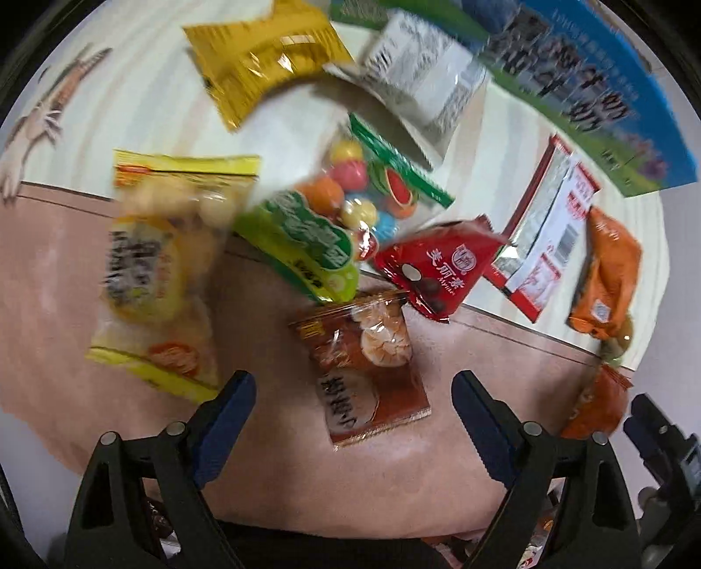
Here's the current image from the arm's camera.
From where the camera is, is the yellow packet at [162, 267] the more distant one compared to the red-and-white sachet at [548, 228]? No
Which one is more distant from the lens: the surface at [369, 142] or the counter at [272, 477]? The more distant is the counter at [272, 477].
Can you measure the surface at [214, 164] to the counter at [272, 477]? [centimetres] I get 19 centimetres.
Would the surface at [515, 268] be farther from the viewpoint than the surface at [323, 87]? Yes
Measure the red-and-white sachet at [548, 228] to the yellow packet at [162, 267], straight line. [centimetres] Roughly 22 centimetres in a straight line.
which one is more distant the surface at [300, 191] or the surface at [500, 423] The surface at [300, 191] is further away.
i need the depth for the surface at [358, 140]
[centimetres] Close to 12 centimetres.
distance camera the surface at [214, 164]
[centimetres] Somewhere near 11 centimetres.
